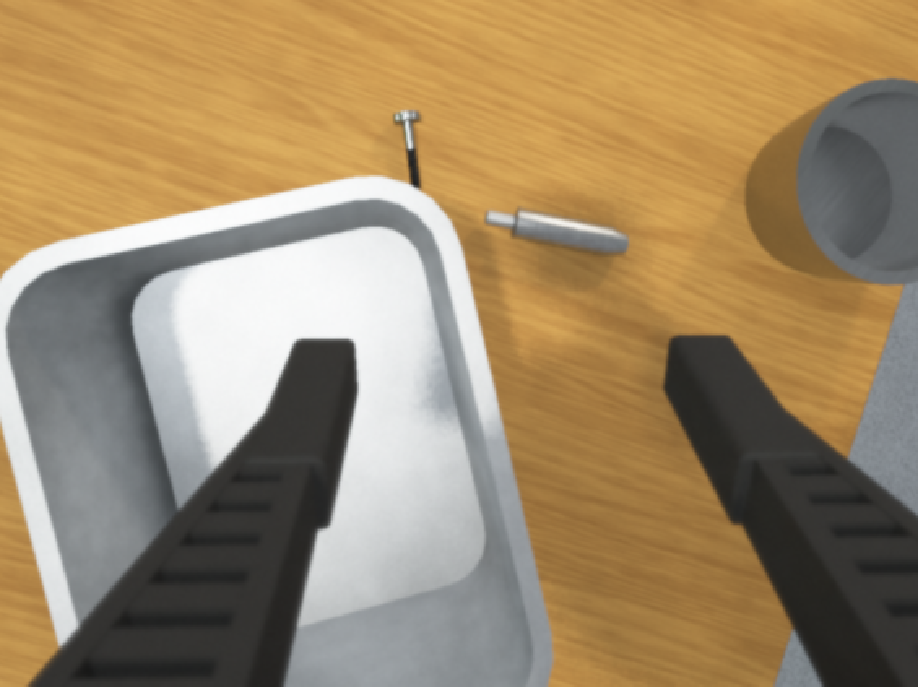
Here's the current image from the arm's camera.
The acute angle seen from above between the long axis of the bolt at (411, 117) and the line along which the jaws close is 83°.
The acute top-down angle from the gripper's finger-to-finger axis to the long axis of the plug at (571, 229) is 11°.
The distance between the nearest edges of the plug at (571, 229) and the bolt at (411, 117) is 0.024 meters.
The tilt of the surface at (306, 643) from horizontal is 90°.
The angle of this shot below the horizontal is 83°.
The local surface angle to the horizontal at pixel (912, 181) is 83°.
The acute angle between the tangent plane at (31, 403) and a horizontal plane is 90°.
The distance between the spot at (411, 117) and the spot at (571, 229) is 0.068 meters.
